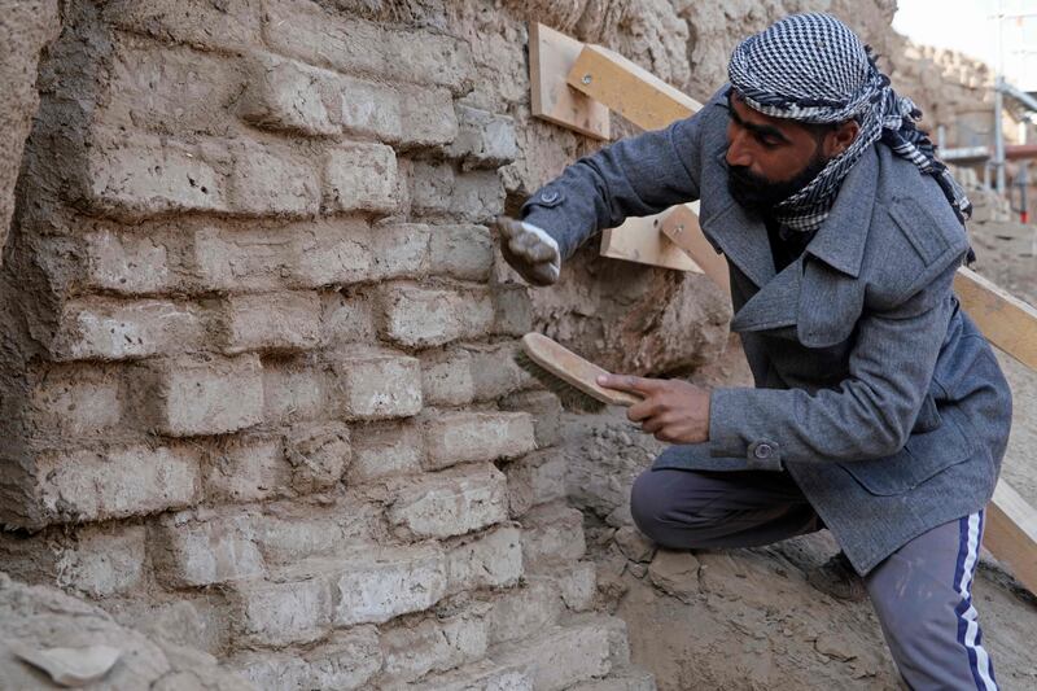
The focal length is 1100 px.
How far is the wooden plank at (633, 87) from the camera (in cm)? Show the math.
Opposite edges: (579, 53), (686, 118)
Real size ≈ 36.2 cm
Size in pixels = √((686 - 579)² + (118 - 53)²) = 125 px
Distance = focal length × real size / size in pixels = 1100 × 36.2 / 125 = 318.6 cm
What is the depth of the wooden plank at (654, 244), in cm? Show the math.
Opposite edges: (599, 252), (701, 268)
Real size ≈ 34.3 cm
Size in pixels = √((701 - 599)² + (268 - 252)²) = 103 px
Distance = focal length × real size / size in pixels = 1100 × 34.3 / 103 = 366.3 cm
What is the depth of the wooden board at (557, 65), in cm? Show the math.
Opposite edges: (530, 22), (608, 139)
Real size ≈ 41.8 cm
Size in pixels = √((608 - 530)² + (139 - 22)²) = 141 px
Distance = focal length × real size / size in pixels = 1100 × 41.8 / 141 = 326.1 cm
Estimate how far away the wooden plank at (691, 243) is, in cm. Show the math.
Opposite edges: (660, 222), (729, 289)
Real size ≈ 31.3 cm
Size in pixels = √((729 - 660)² + (289 - 222)²) = 96 px
Distance = focal length × real size / size in pixels = 1100 × 31.3 / 96 = 358.6 cm
